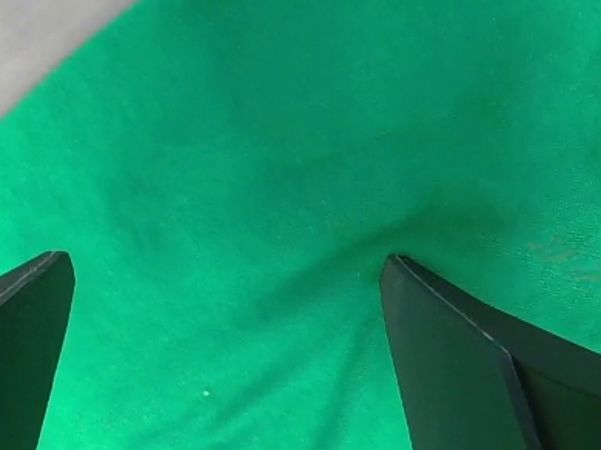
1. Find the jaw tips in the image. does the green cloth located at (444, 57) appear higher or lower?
In the image, the green cloth located at (444, 57) appears higher than the jaw tips.
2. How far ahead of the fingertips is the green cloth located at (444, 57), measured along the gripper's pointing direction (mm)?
The green cloth located at (444, 57): 25 mm.
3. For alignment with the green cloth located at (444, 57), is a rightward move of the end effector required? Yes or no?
Yes
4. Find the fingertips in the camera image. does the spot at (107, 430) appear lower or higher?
In the camera image, the spot at (107, 430) appears lower than the fingertips.
